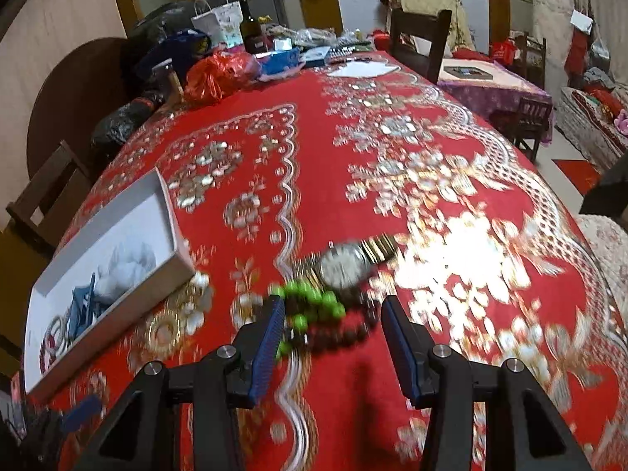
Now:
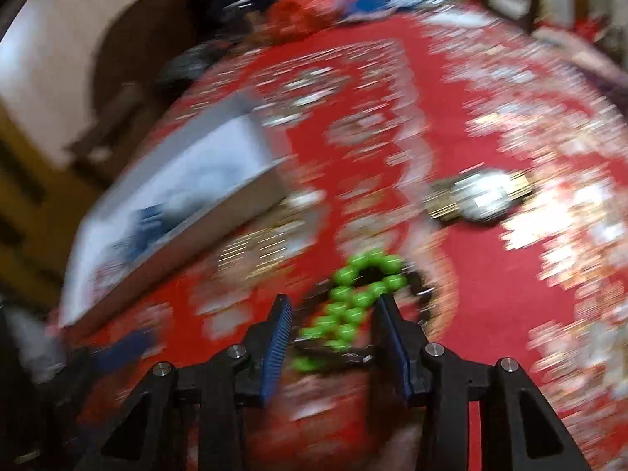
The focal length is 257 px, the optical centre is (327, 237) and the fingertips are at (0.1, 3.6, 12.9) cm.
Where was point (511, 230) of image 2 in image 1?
[376, 290]
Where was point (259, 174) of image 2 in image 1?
[170, 255]
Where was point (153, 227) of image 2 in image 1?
[88, 303]
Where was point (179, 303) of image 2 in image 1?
[118, 371]
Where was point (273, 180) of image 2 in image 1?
[182, 261]
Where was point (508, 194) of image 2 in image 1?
[367, 261]
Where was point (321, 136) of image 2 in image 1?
[218, 218]
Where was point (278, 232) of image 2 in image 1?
[187, 308]
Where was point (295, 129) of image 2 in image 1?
[195, 212]
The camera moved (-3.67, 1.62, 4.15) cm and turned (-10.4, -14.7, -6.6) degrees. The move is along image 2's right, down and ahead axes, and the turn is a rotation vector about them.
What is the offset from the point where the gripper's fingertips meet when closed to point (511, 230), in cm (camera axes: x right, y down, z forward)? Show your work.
In image 1: (376, 290)
Lens distortion: too large to triangulate
Depth by eye ≈ 12.5 cm
Right of the camera ≈ 11.0 cm
Down from the camera ≈ -0.4 cm
Offset = (right, down, depth) - fingertips = (11.0, -0.4, 12.5) - (0.1, 3.6, 12.9) = (10.9, -4.0, -0.4) cm
Would closing now pinch that exact spot? no
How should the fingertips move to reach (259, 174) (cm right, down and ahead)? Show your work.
In image 1: (170, 255)
Lens distortion: too large to triangulate
Depth by eye ≈ 15.9 cm
Right of the camera ≈ -4.4 cm
Down from the camera ≈ -4.1 cm
Offset = (right, down, depth) - fingertips = (-4.4, -4.1, 15.9) - (0.1, 3.6, 12.9) = (-4.5, -7.7, 3.0) cm
Would closing now pinch that exact spot? no
